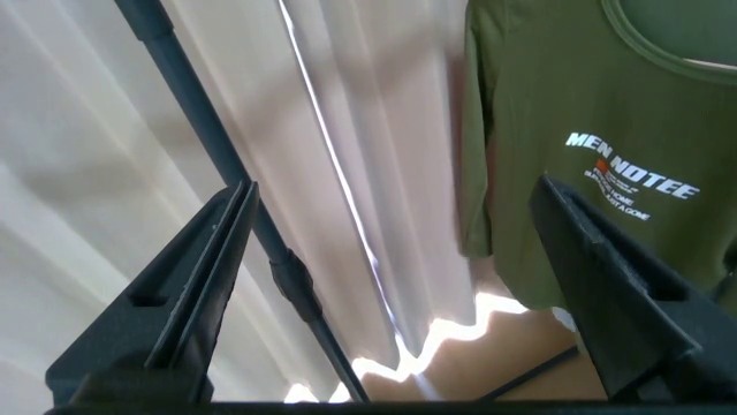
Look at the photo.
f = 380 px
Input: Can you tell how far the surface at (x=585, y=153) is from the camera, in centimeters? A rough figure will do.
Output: The surface at (x=585, y=153) sits about 45 centimeters away.
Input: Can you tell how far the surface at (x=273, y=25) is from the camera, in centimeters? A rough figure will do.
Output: The surface at (x=273, y=25) sits about 42 centimeters away.
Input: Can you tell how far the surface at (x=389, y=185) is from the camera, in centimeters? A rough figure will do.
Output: The surface at (x=389, y=185) sits about 61 centimeters away.
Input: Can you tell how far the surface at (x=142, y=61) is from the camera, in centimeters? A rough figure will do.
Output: The surface at (x=142, y=61) sits about 41 centimeters away.
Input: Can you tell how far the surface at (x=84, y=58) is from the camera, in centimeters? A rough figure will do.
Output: The surface at (x=84, y=58) sits about 38 centimeters away.
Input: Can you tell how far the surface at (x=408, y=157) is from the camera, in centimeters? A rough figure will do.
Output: The surface at (x=408, y=157) sits about 59 centimeters away.
